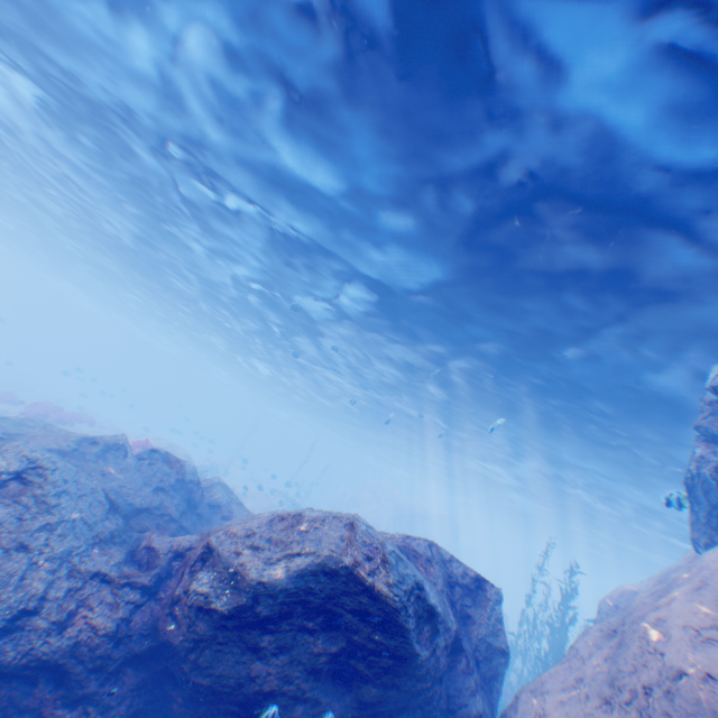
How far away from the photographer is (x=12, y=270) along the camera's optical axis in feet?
235

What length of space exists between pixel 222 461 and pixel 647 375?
41.7 m

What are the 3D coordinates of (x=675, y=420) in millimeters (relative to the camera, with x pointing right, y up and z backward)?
(10725, -2069, -12148)

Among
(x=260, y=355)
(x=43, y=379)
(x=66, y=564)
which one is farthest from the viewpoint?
(x=43, y=379)

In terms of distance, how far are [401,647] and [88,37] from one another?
1584 cm

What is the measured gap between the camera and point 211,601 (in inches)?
216

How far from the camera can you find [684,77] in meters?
5.12

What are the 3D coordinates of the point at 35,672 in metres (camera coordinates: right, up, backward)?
(-4.80, -4.65, -5.32)

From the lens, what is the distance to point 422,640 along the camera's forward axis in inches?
213

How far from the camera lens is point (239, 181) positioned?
12031mm

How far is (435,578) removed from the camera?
23.7 feet

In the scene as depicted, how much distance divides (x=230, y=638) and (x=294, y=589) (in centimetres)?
118

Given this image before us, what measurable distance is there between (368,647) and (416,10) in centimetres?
1019

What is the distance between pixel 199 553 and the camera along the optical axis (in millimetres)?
6336

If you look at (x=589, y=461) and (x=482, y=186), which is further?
(x=589, y=461)

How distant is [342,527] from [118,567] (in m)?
4.11

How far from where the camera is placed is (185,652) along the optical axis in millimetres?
5695

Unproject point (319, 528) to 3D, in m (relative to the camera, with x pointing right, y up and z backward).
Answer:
(-0.69, -2.94, -6.21)

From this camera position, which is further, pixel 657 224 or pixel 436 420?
pixel 436 420

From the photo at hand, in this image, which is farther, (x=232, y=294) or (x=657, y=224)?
(x=232, y=294)

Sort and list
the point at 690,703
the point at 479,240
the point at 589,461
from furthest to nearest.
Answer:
the point at 589,461 → the point at 479,240 → the point at 690,703

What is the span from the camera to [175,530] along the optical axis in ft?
31.2

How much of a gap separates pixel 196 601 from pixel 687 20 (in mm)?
10554
